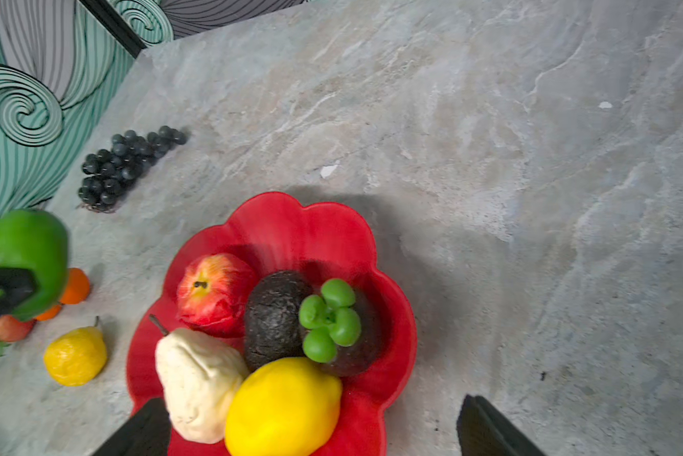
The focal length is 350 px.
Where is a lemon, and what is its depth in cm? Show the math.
Location: (283, 416)
Edges: (239, 389), (325, 442)
Span in the image = sqrt((325 - 239)**2 + (442 - 389)**2) = 101 px
Physical span ~ 6.6 cm
Depth = focal length * physical span / span in the image = 350 * 6.6 / 101 = 22.9 cm
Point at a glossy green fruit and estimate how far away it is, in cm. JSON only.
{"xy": [24, 241], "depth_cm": 20.6}
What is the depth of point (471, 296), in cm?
26.3
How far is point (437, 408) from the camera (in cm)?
24.0
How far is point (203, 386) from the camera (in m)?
0.249
